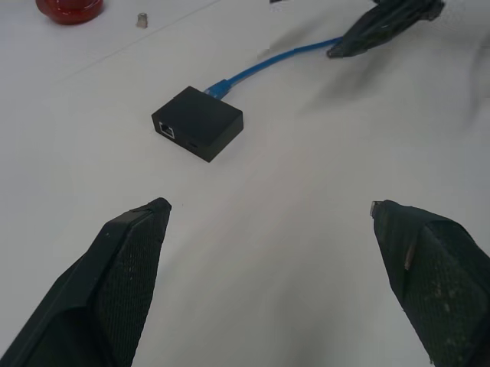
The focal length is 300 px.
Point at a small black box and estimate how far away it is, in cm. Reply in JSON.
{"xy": [197, 121], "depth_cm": 22.5}
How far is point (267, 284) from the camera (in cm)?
16.4
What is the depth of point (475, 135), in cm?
23.9
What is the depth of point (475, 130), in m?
0.24
